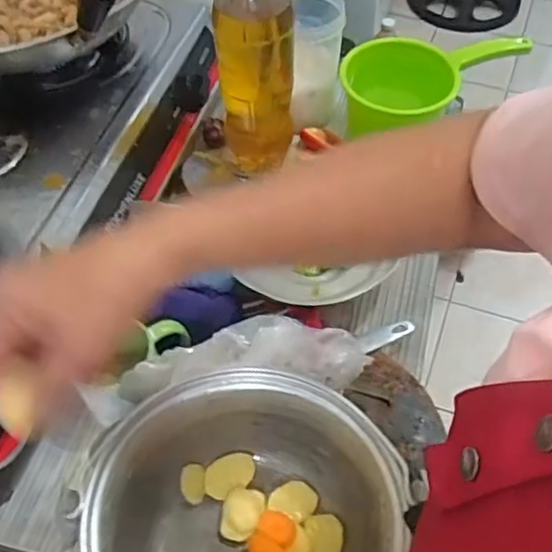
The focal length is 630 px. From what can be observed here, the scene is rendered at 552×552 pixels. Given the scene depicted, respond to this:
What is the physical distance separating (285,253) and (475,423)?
0.500 feet

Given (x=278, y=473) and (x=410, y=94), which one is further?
(x=410, y=94)

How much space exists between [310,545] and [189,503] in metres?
0.110

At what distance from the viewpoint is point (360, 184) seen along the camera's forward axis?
1.249 feet

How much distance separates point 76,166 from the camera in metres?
0.709

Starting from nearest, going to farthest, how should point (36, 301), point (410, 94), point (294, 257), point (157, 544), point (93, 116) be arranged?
point (36, 301) → point (294, 257) → point (157, 544) → point (93, 116) → point (410, 94)

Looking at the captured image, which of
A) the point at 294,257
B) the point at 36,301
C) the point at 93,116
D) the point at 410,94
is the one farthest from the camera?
the point at 410,94

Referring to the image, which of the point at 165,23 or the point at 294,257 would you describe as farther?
the point at 165,23

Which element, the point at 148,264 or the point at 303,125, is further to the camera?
the point at 303,125

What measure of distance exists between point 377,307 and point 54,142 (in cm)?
41.5

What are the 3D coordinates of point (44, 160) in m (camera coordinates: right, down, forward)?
(-0.257, -0.128, 0.714)

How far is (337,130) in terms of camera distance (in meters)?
0.887

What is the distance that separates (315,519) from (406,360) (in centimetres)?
23.1

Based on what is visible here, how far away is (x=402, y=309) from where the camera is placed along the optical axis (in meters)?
0.738

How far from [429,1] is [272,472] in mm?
2034

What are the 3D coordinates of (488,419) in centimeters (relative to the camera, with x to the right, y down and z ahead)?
(9.3, 6.3, 26.7)

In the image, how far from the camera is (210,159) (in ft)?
2.732

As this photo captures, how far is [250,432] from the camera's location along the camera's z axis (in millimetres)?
545

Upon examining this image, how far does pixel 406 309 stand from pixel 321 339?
21.5cm

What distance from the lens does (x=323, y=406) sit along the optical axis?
0.478 meters

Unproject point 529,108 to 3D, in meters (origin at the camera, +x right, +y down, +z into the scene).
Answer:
(0.133, -0.087, 0.327)

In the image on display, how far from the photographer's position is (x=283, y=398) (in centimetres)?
48.9

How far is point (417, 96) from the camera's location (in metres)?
0.876
